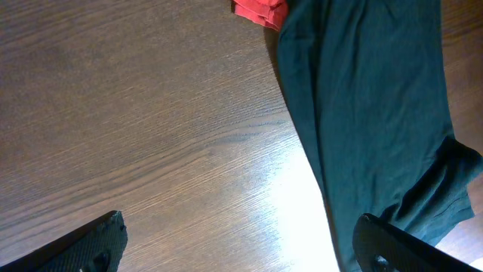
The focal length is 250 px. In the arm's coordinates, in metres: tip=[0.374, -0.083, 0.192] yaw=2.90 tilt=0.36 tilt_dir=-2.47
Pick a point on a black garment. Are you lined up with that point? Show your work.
Black garment: at (395, 168)
Where the gripper would land: (201, 140)
Offset right in the picture ≈ 0.263 m
Offset up in the picture ≈ -0.045 m
Picture right, in the arm's axes = (cos(yaw), sin(yaw)) = (cos(2.90), sin(2.90)) = (-0.971, 0.239)
Picture up, in the arm's axes = (-sin(yaw), cos(yaw)) = (-0.239, -0.971)
Move = offset right × picture right + offset up × picture up = 0.263 × (-0.971, 0.239) + (-0.045) × (-0.239, -0.971) = (-0.245, 0.107) m
Goal = tip + move = (0.374, -0.083) + (-0.245, 0.107) = (0.129, 0.024) m
Distance to move = √((-0.245)² + 0.107²) = 0.267 m
Lined up (within 0.02 m)? 0.267 ≥ 0.02, so no
